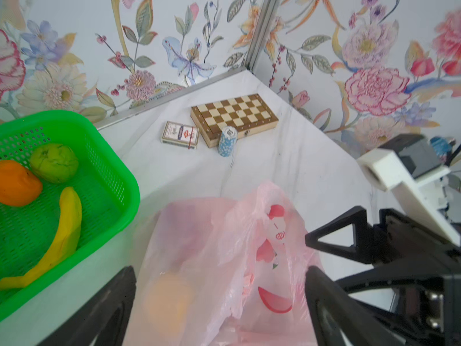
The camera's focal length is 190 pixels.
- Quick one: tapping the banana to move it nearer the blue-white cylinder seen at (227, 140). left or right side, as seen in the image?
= left
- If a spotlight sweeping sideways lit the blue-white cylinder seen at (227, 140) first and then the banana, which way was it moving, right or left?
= left
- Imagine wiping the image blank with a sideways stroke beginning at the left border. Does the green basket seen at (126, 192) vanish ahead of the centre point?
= yes
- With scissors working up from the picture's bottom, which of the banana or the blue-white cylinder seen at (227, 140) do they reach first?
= the banana
